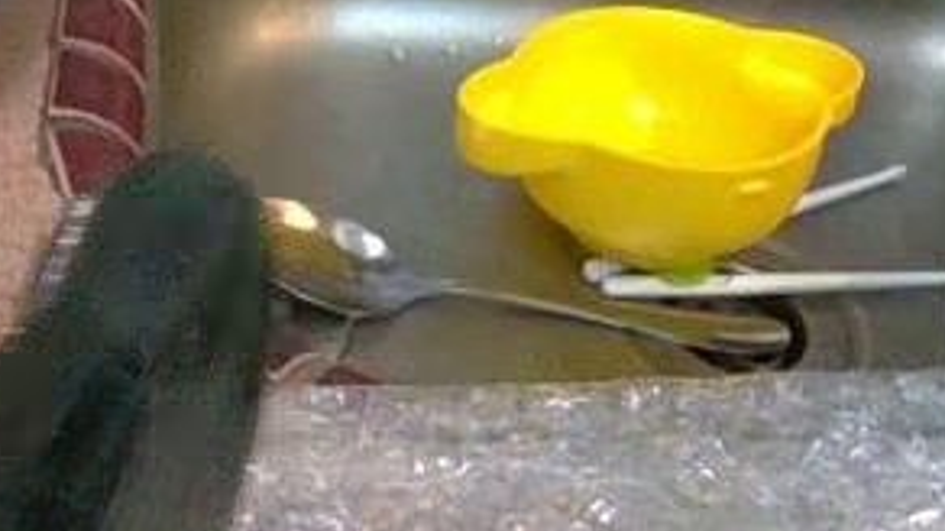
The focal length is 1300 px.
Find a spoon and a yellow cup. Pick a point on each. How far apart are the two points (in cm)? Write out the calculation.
Spoon: at (454, 289), depth: about 40.6 cm
Yellow cup: at (655, 118), depth: about 44.8 cm
Gap across the image: about 8.7 cm
Depth gap = 44.8 - 40.6 = 4.2 cm
Total distance = sqrt(gap across the image^2 + depth gap^2) = sqrt(8.7^2 + 4.2^2) = 9.7 cm
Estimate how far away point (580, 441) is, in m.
0.150
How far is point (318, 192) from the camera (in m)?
0.420
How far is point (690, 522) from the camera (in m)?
0.144
